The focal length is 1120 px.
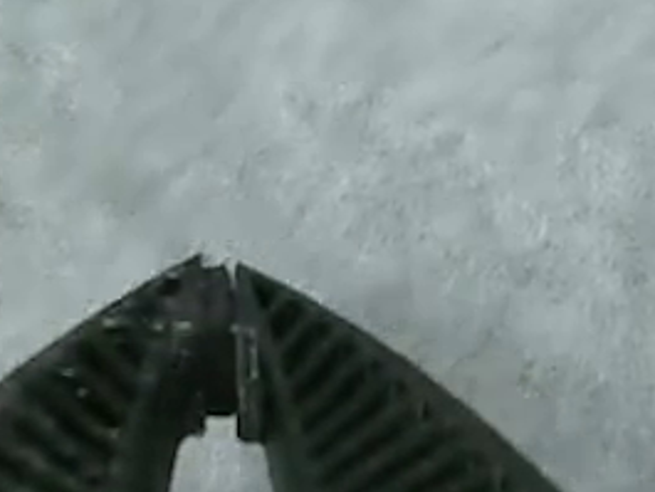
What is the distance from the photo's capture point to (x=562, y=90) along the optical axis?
19.0 centimetres

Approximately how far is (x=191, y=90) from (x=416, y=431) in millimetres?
83

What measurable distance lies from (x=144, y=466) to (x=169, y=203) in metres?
0.07

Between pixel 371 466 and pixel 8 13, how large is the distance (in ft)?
0.33

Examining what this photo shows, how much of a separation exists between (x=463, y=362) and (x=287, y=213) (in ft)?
0.12

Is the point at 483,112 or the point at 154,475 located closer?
the point at 154,475

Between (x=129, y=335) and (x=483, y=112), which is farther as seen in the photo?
(x=483, y=112)

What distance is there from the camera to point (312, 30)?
18.0 centimetres

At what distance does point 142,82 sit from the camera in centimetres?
17.1

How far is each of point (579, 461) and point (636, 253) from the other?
0.117 ft

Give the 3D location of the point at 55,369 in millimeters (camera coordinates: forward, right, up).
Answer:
(113, -27, -12)

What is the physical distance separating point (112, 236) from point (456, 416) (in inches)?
2.96

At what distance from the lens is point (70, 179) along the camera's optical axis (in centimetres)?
16.7

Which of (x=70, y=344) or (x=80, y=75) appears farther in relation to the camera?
(x=80, y=75)

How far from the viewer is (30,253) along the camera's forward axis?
6.46 inches

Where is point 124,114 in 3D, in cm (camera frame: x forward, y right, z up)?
(17.0, -3.1, 2.0)

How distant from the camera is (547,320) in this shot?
18.5 centimetres

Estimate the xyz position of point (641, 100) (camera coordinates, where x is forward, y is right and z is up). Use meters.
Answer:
(0.194, 0.054, 0.025)

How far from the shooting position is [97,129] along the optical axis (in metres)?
0.17

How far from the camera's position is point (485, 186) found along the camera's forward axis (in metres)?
0.18

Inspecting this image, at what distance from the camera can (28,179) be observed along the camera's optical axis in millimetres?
165
